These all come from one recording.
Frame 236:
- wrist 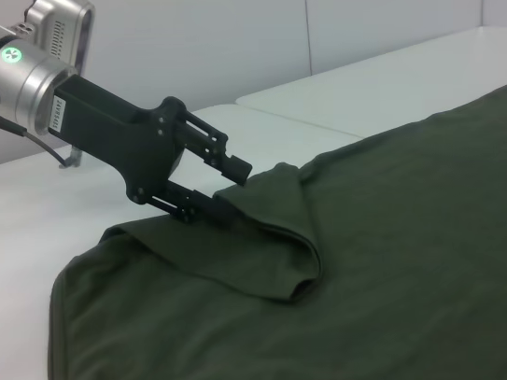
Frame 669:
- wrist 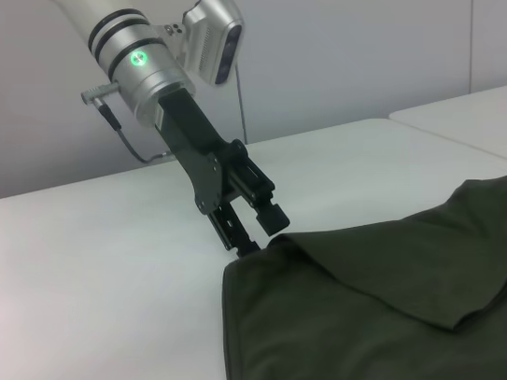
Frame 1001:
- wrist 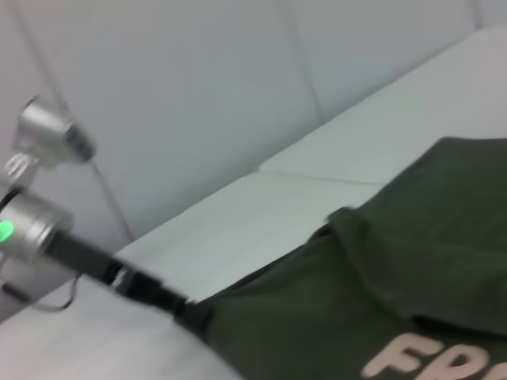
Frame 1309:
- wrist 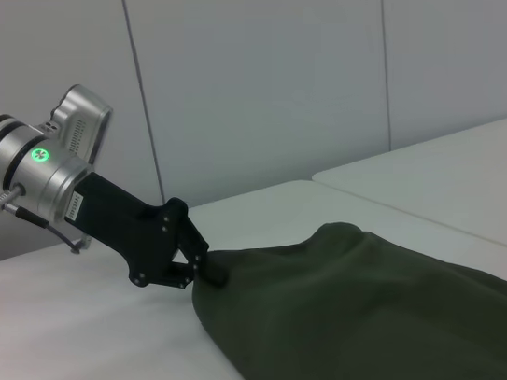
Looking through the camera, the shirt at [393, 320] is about forty-two centimetres away.
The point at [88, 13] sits seventy-one centimetres from the camera.
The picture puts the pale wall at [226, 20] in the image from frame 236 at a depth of eighty-six centimetres.
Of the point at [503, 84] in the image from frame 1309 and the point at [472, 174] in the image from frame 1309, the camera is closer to the point at [472, 174] in the image from frame 1309.
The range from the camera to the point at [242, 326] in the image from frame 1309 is forty-three centimetres.
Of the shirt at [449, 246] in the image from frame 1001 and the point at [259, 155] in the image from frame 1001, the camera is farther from the point at [259, 155] in the image from frame 1001.
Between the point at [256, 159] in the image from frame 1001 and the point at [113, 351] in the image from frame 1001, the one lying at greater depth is the point at [256, 159] in the image from frame 1001.
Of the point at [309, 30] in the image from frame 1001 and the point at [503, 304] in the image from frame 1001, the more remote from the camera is the point at [309, 30] in the image from frame 1001.
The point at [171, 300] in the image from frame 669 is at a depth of forty-five centimetres.
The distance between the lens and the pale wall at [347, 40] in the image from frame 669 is eighty-six centimetres.
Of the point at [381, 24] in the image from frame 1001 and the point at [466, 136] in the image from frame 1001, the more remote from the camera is the point at [381, 24] in the image from frame 1001.
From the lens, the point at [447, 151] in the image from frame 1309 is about eighty-seven centimetres away.
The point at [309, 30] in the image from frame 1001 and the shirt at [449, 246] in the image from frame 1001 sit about fifty-eight centimetres from each other.
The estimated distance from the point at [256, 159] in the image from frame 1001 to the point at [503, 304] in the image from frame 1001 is sixty centimetres.
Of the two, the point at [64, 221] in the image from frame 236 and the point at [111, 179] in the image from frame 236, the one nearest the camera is the point at [64, 221] in the image from frame 236.
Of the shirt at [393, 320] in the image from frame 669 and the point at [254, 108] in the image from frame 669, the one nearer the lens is the shirt at [393, 320] in the image from frame 669.
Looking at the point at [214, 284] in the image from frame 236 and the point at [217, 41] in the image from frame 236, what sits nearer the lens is the point at [214, 284] in the image from frame 236.
